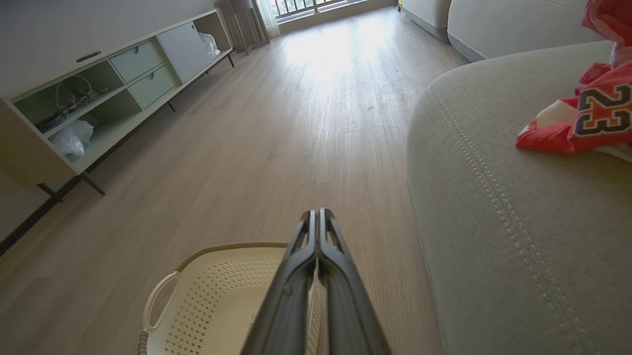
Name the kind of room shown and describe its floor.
It looks like a living room with a light wood-look floor.

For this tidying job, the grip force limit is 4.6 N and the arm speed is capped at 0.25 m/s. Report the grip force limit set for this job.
4.6 N

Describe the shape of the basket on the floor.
It is an open container with rounded edges and a curved handle on its side.

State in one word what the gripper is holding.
Nothing

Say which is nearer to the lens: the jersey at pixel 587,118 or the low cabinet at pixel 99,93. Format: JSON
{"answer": "jersey"}

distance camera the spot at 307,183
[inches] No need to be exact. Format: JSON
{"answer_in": 31}

